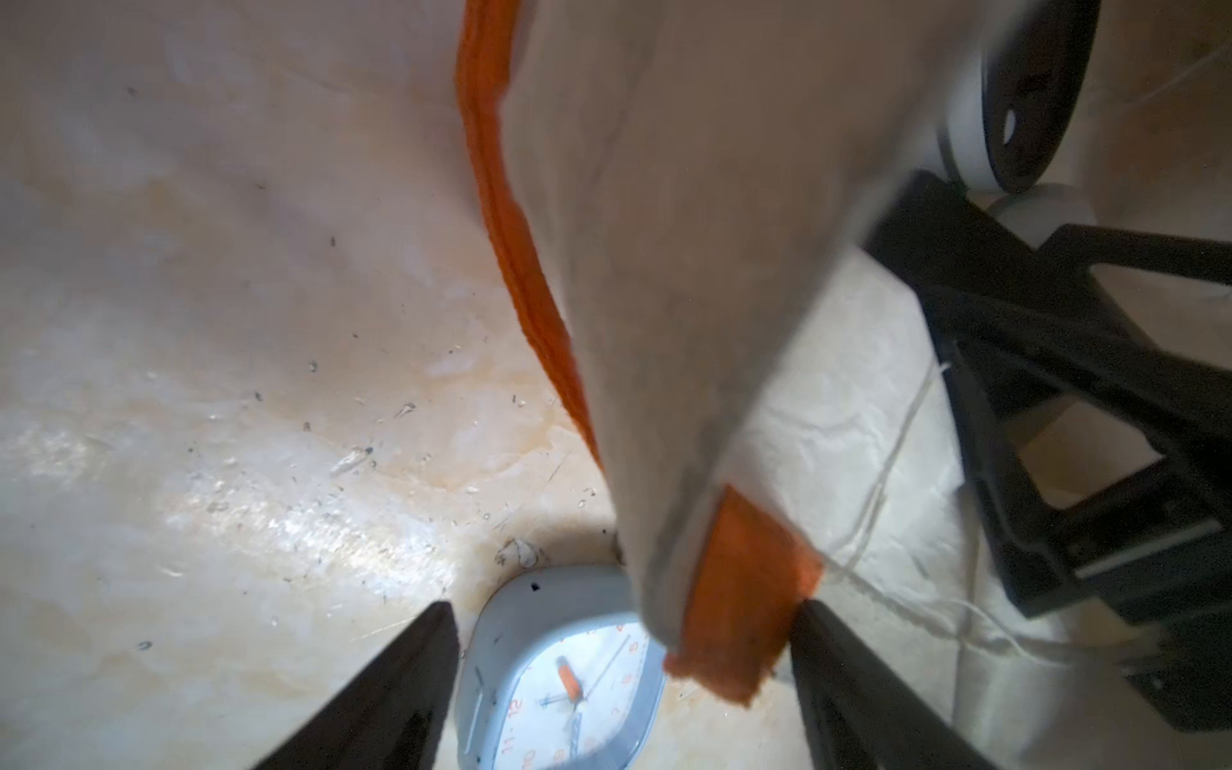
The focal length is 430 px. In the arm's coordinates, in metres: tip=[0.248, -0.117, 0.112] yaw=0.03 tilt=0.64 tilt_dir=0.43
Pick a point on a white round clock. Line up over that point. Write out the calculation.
White round clock: pixel (562, 667)
Spot straight below the gripper: (480, 461)
Offset right in the picture ≈ 0.020 m
Offset up in the picture ≈ -0.084 m
Picture right, in the arm's axes = (cos(yaw), sin(yaw)) = (cos(0.03), sin(0.03)) = (1.000, 0.030)
Picture up, in the arm's axes = (-sin(yaw), cos(yaw)) = (-0.030, 1.000)
Move = offset right * picture right + offset up * picture up = 0.020 * (1.000, 0.030) + (-0.084) * (-0.030, 1.000) = (0.023, -0.083) m
Goal = tip + move = (0.248, -0.117) + (0.023, -0.083) = (0.271, -0.200) m
Distance to move = sqrt(0.023^2 + (-0.083)^2) = 0.086 m
Already lined up (within 0.02 m)? 0.086 >= 0.02, so no
